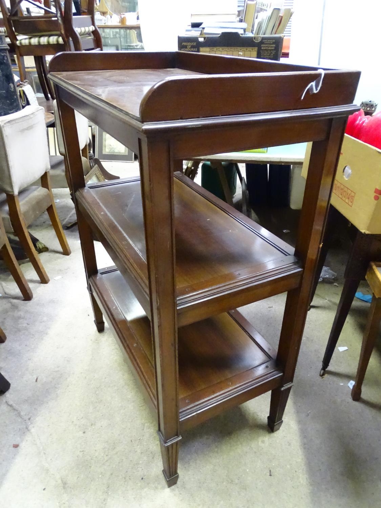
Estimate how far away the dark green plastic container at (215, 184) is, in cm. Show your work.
Edge pixels: (223, 162), (223, 201)
Real size ≈ 25.1 cm
Size in pixels = 201 - 162 = 39 px
Focal length ≈ 350 px
Distance from the camera = focal length * real size / size in pixels = 350 * 25.1 / 39 = 225.3 cm
